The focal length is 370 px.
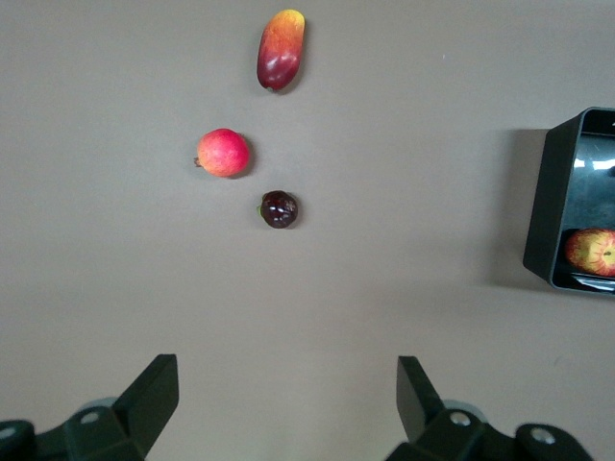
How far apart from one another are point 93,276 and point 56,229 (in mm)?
110

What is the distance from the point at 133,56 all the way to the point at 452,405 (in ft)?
2.350

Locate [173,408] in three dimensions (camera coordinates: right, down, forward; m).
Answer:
(-0.054, 0.069, 0.146)

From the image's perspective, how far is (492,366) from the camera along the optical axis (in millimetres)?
622

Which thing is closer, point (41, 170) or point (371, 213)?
point (371, 213)

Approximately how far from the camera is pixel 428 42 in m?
0.580

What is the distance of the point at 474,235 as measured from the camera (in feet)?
1.979

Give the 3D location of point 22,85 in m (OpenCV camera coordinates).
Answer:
(-0.510, -0.263, 0.654)

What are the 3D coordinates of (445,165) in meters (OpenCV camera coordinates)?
(0.216, -0.111, 0.596)

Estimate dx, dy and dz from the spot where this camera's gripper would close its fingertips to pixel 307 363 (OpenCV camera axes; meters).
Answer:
(0.006, 0.165, 0.490)

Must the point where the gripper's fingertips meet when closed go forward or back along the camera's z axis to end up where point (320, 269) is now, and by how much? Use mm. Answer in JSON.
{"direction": "forward", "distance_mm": 470}

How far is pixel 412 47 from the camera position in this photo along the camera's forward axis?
583 mm

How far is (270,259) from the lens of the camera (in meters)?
0.641

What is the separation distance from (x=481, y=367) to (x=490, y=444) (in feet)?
1.967

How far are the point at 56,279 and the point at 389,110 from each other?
669 mm

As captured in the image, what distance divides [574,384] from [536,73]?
1.662 feet

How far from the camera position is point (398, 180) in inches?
23.86

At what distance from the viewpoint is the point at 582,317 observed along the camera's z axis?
1.965 feet

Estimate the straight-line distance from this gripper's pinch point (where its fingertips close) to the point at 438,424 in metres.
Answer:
0.076

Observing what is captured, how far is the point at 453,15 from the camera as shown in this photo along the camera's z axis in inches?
22.52

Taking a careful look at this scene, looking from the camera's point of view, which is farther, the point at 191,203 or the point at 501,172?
the point at 191,203

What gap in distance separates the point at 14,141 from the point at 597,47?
978mm

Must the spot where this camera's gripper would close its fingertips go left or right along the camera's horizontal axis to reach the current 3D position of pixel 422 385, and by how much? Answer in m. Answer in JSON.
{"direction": "right", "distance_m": 0.048}

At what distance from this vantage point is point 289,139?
0.617m
